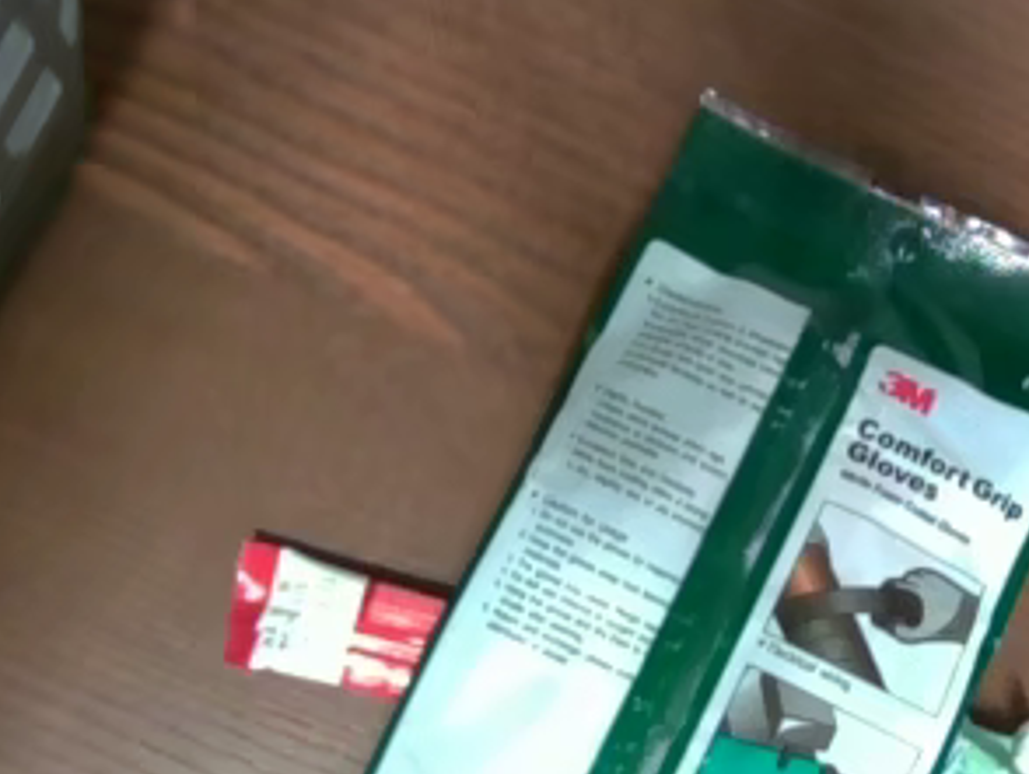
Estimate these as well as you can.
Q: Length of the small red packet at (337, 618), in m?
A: approx. 0.052 metres
